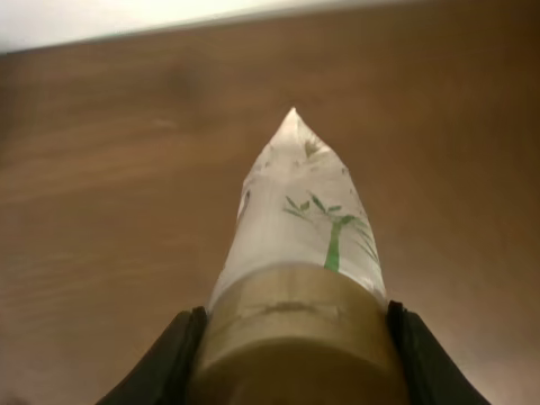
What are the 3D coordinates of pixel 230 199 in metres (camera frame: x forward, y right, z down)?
(0.372, -0.039, -0.003)

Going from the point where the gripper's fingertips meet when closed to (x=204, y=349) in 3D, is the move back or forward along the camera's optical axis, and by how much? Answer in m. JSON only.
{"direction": "back", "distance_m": 0.022}

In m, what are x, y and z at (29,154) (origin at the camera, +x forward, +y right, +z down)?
(0.370, -0.235, -0.047)

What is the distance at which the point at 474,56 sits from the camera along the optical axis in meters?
0.40

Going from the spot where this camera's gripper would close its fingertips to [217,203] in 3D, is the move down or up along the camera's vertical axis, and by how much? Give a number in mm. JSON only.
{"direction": "up", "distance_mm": 34}

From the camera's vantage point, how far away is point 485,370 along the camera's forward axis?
36.2 centimetres

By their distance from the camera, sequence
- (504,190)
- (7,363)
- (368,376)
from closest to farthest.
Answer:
(368,376)
(7,363)
(504,190)

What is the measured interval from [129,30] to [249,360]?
1.330ft

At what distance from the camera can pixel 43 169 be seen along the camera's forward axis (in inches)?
14.52

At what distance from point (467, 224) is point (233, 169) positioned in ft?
0.84

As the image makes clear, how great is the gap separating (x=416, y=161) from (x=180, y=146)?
0.817ft

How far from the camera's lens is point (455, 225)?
0.38 m

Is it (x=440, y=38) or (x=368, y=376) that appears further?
(x=440, y=38)

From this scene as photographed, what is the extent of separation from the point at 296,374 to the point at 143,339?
1.075ft

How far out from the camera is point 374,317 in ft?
0.26

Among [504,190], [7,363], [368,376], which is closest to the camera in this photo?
[368,376]

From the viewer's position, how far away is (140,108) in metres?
0.38

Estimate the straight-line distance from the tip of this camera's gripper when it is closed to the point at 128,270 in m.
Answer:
0.30

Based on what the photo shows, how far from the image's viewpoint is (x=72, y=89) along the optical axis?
37.9 centimetres

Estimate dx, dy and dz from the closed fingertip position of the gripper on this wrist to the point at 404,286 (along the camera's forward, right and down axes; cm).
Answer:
(27.4, 13.4, 5.2)

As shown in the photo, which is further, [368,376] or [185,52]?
[185,52]

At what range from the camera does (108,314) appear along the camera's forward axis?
0.36 meters

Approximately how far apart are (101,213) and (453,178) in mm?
366

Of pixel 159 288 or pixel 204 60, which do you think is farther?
pixel 204 60

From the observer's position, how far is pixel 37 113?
0.38 meters

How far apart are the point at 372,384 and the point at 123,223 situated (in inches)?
13.51

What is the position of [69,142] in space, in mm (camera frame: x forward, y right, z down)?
(373, -198, -60)
